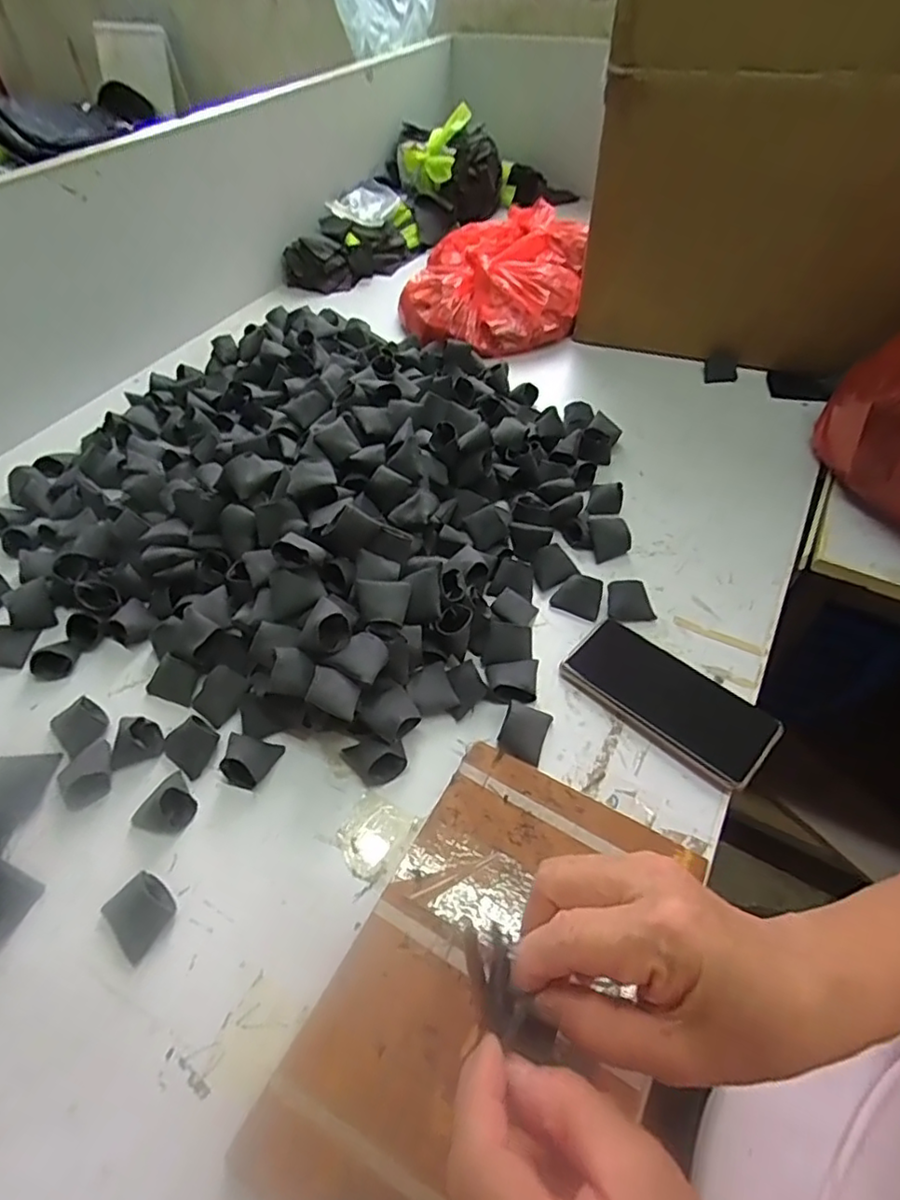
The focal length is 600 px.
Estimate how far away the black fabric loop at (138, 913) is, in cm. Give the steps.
Edge pixels: (115, 939), (169, 890)
Physical size ~ 4.7 cm
Size in the image = sqrt((169 - 115)**2 + (939 - 890)**2) = 73 px
Distance = focal length * physical size / size in the image = 600 * 4.7 / 73 = 38.6 cm
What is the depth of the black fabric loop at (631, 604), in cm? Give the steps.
Edge pixels: (607, 615), (656, 615)
Physical size ~ 4.4 cm
Size in the image = 656 - 607 = 49 px
Distance = focal length * physical size / size in the image = 600 * 4.4 / 49 = 53.9 cm
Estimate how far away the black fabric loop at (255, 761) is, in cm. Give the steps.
Edge pixels: (229, 736), (283, 754)
Physical size ~ 4.3 cm
Size in the image = sqrt((283 - 229)**2 + (754 - 736)**2) = 57 px
Distance = focal length * physical size / size in the image = 600 * 4.3 / 57 = 45.3 cm
